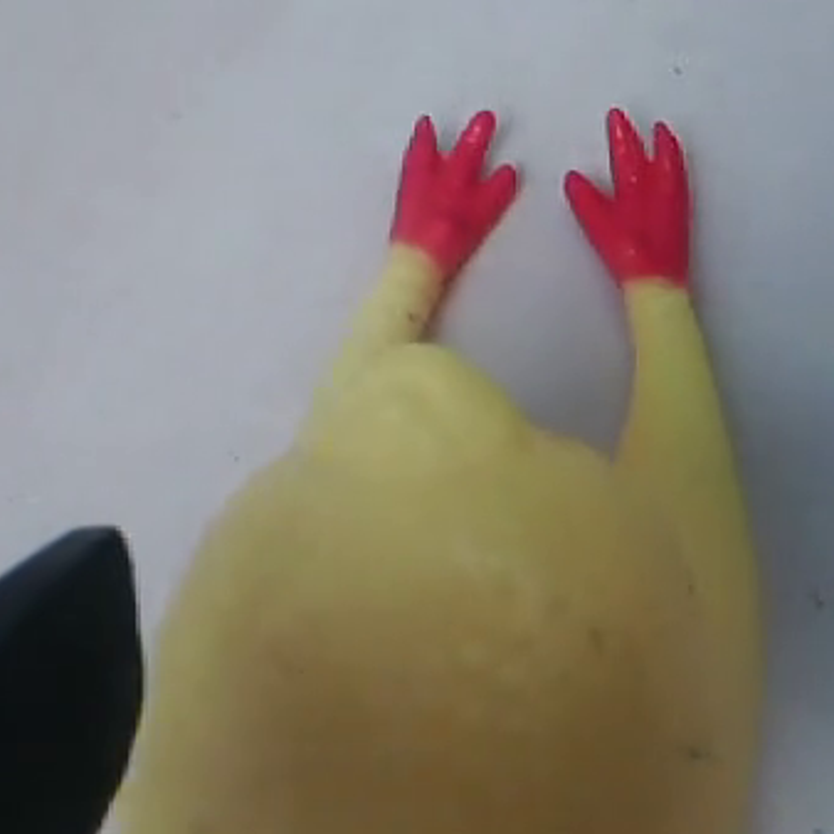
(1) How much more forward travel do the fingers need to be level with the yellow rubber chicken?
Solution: Around 0.5 inches.
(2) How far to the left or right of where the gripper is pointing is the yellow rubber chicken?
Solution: 0.4 inches to the left.
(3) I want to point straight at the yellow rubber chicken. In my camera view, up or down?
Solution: Down.
